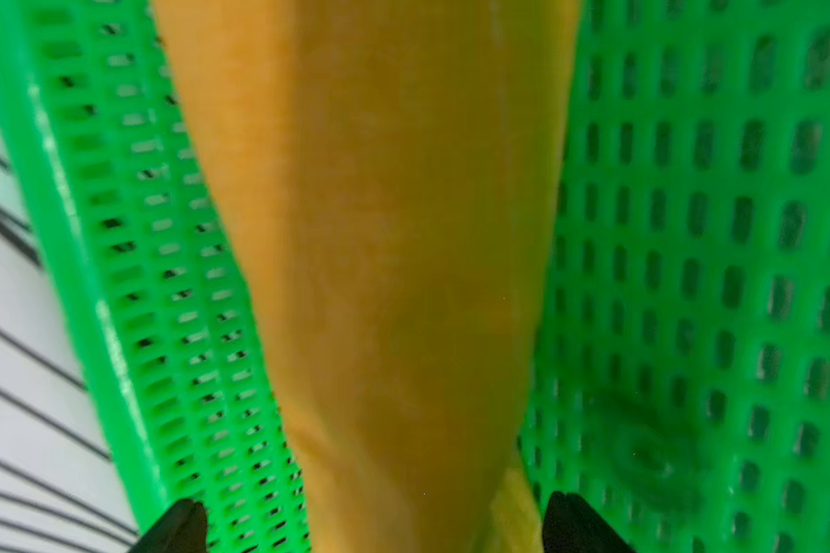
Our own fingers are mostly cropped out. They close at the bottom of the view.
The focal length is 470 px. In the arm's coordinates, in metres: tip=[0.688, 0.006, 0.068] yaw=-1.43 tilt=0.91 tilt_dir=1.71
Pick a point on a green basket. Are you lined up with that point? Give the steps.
Green basket: at (780, 399)
Going straight down, the gripper lands at: (526, 400)
Error right in the picture ≈ 0.044 m
Error up in the picture ≈ 0.033 m
Picture right, in the arm's axes = (cos(yaw), sin(yaw)) = (cos(-1.43), sin(-1.43)) = (0.140, -0.990)
Picture up, in the arm's axes = (-sin(yaw), cos(yaw)) = (0.990, 0.140)
Move = error right × picture right + error up × picture up = 0.044 × (0.140, -0.990) + 0.033 × (0.990, 0.140) = (0.039, -0.039) m
Goal = tip + move = (0.688, 0.006) + (0.039, -0.039) = (0.727, -0.033) m
Length of the move = √(0.039² + (-0.039)²) = 0.055 m
Lined up (within 0.02 m)? 0.055 ≥ 0.02, so no
